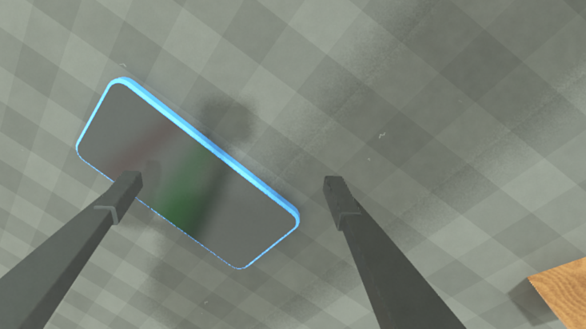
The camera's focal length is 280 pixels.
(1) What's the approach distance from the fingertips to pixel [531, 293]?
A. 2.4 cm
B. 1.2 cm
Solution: B.
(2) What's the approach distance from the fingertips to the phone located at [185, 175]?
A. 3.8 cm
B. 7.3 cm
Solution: A.
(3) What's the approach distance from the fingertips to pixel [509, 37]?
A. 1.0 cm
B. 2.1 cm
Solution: B.
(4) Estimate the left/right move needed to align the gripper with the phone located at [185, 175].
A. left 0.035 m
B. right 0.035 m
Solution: A.
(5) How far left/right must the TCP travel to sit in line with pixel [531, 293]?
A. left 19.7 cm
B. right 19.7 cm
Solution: B.
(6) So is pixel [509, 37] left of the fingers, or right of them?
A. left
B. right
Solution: B.
